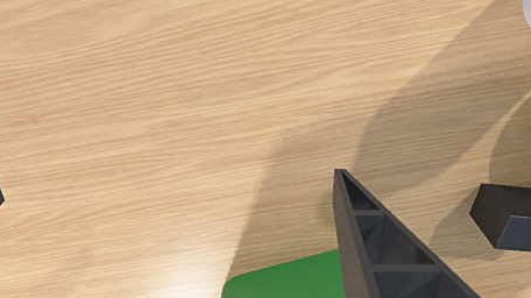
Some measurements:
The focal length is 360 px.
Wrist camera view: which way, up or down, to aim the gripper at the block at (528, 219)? Down
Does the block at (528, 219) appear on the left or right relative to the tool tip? Right
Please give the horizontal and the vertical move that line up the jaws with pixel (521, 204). 7.6 inches right, 3.9 inches down
